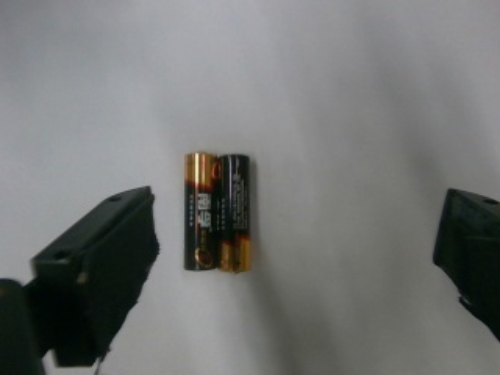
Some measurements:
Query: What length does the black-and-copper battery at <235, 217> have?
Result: 4.9 cm.
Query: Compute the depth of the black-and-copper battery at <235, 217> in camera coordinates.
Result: 14.2 cm.
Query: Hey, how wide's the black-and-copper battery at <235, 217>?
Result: 1.3 cm.
